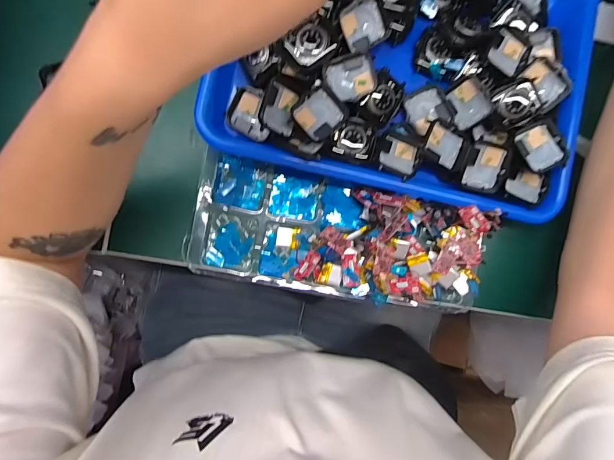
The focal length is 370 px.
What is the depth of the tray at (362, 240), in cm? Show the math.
Edge pixels: (194, 208), (478, 270)
Real span ≈ 25.6 cm
Apparent span = √((478 − 194)² + (270 − 208)²) = 291 px
Depth = focal length × real span ÷ apparent span = 370 × 25.6 ÷ 291 = 32.5 cm
